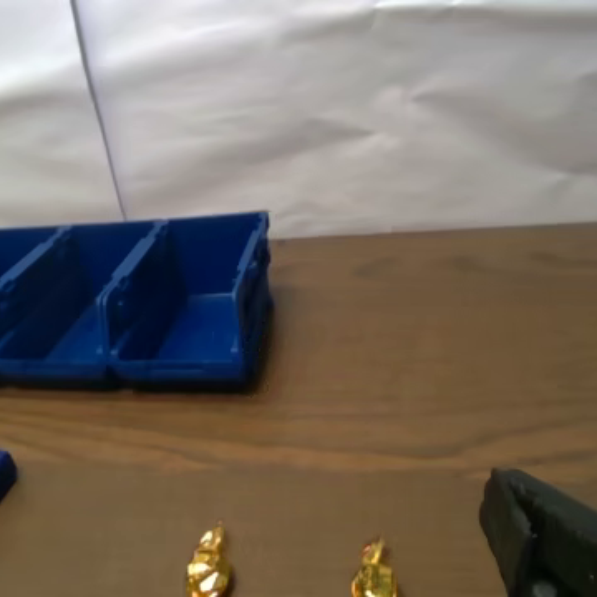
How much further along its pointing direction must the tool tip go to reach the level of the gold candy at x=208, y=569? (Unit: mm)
99
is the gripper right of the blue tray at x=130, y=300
yes
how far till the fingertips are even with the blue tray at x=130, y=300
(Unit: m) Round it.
0.29
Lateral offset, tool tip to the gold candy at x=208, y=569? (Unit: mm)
16 to the left
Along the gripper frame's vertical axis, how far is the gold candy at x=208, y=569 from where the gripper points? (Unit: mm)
168 down
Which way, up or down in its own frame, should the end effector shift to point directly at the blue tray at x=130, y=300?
down
